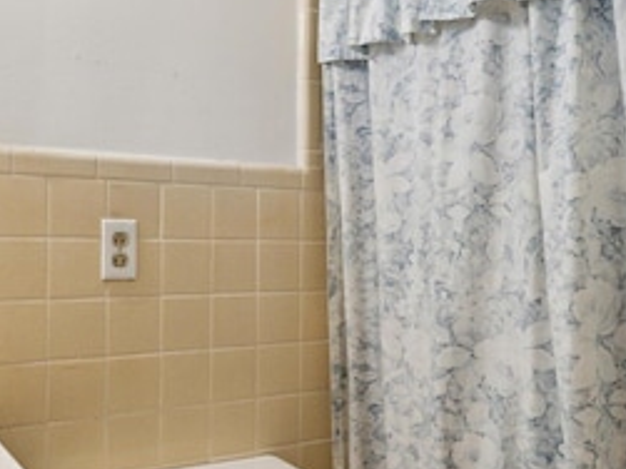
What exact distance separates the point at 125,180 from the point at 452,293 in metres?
0.64

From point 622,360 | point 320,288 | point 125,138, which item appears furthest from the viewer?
point 320,288

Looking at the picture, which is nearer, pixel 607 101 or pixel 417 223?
pixel 607 101

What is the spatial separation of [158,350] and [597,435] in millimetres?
781

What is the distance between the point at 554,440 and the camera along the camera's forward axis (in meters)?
1.21

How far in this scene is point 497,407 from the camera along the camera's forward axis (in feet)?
4.26

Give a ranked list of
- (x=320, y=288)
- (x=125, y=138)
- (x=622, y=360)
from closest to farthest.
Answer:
1. (x=622, y=360)
2. (x=125, y=138)
3. (x=320, y=288)

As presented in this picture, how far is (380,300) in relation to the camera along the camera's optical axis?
1524 millimetres

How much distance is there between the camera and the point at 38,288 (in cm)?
127

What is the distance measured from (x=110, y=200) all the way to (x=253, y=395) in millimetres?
516

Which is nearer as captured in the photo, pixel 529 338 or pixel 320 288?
pixel 529 338

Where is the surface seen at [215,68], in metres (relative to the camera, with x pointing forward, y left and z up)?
(1.51, 0.21, 0.34)

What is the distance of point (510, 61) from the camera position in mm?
1288

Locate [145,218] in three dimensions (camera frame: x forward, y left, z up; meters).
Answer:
(1.39, 0.33, 0.03)

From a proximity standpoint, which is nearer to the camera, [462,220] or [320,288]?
[462,220]

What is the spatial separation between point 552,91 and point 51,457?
1.07 metres

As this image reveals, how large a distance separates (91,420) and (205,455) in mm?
261

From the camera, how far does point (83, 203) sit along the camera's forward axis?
1314mm

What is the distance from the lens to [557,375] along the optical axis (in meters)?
1.16

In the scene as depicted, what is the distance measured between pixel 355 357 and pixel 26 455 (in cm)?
70

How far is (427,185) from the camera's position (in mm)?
1417

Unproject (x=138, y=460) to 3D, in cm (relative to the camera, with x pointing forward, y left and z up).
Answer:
(137, 34, -44)

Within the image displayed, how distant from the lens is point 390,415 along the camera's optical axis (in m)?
1.50
